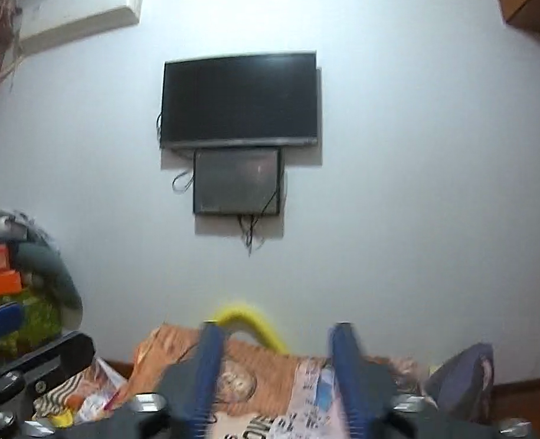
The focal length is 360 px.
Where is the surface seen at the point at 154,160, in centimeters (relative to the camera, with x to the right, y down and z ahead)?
(-57.1, -29.7, 173.3)

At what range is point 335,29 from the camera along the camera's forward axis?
1.62 metres

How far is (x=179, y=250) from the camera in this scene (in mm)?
1727

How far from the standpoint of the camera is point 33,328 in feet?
4.94

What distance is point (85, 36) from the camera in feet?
5.83

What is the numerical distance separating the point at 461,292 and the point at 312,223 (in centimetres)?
81.4

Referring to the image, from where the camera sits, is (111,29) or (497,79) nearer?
(497,79)

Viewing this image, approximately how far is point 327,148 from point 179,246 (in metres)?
0.84

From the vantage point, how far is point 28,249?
60.67 inches

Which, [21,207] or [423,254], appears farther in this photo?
[21,207]

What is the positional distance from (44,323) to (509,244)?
2430 millimetres

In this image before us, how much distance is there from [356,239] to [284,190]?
1.301ft

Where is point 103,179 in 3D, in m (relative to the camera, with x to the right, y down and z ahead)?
(-0.868, -0.219, 1.764)

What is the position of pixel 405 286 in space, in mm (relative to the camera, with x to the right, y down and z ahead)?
(634, 306, 1609)

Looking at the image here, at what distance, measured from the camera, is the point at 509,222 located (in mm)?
1539

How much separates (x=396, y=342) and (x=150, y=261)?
50.12 inches

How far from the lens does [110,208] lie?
1.76 metres

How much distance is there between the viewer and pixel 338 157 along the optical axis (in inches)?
64.25

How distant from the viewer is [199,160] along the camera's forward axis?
1628 millimetres

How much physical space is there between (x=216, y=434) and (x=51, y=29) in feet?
7.37

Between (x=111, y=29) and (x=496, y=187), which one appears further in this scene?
(x=111, y=29)
